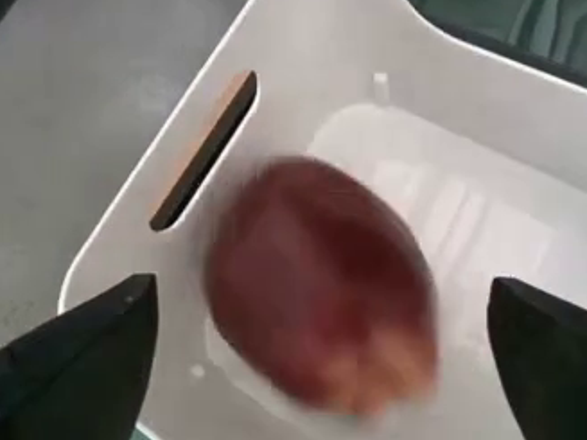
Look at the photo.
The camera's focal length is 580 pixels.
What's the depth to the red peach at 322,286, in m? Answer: 0.162
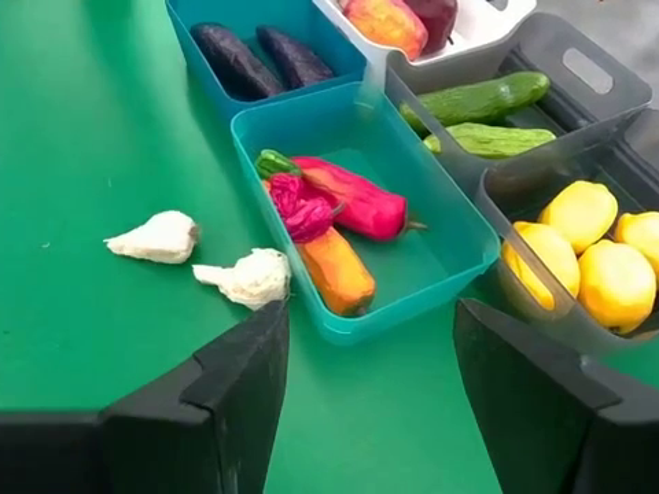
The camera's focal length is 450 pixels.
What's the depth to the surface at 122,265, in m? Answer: 0.331
